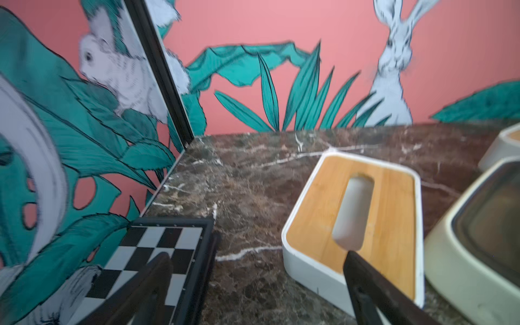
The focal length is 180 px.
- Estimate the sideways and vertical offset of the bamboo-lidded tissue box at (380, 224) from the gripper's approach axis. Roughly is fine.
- 0.14 m right, 0.06 m down
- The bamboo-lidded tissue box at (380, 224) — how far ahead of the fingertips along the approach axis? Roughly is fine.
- 0.08 m
